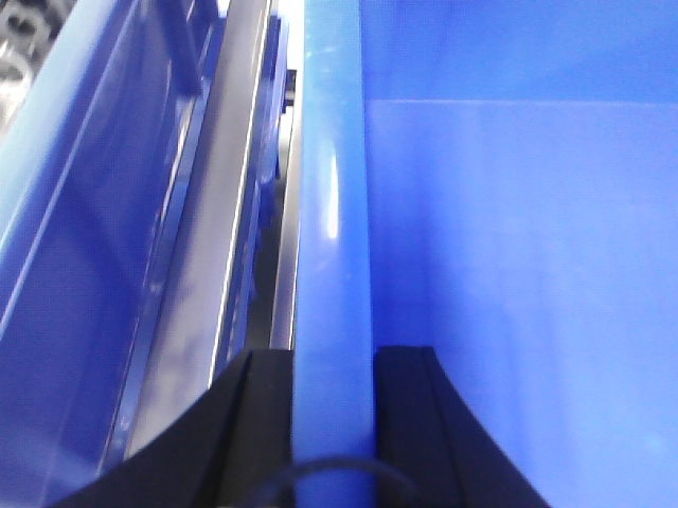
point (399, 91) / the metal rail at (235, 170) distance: 5 inches
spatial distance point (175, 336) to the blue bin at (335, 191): 8 inches
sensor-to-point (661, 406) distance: 10 inches
